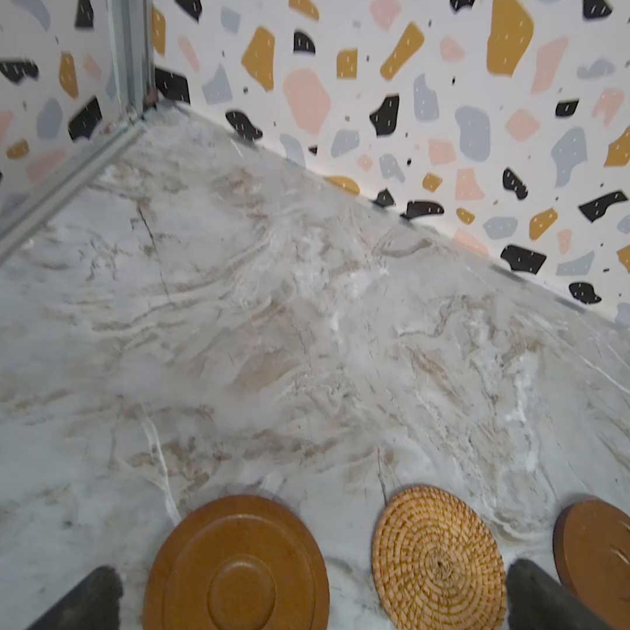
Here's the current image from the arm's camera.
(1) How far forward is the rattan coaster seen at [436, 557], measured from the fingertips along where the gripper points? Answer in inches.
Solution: Something like 5.2 in.
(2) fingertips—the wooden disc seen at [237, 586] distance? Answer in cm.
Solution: The fingertips are 17.2 cm from the wooden disc seen at [237, 586].
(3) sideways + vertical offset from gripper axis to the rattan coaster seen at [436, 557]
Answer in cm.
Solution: The sideways and vertical offset from the gripper's axis to the rattan coaster seen at [436, 557] is 9.0 cm to the right and 15.9 cm down.
